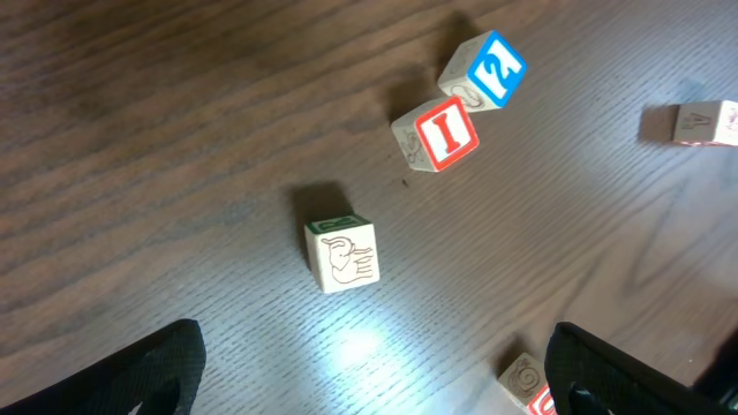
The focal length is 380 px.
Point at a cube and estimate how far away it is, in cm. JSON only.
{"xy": [486, 69], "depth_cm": 19.3}
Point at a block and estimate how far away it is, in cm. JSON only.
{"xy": [341, 242], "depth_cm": 17.9}
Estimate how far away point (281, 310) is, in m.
0.205
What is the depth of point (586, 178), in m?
0.271
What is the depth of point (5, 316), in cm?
16.2
